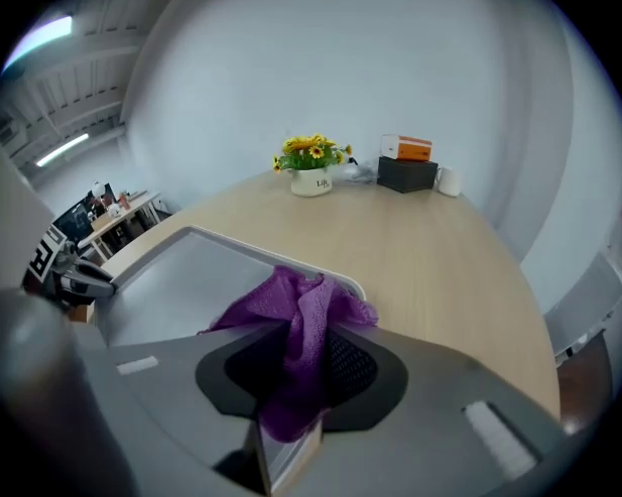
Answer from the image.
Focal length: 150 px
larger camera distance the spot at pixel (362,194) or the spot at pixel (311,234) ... the spot at pixel (362,194)
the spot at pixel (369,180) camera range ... 49.8 cm
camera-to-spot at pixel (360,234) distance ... 26.6 cm
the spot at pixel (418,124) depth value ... 41.2 cm
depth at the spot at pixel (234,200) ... 46.6 cm
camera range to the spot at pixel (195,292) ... 16.7 cm
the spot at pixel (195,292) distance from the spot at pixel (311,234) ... 20.6 cm
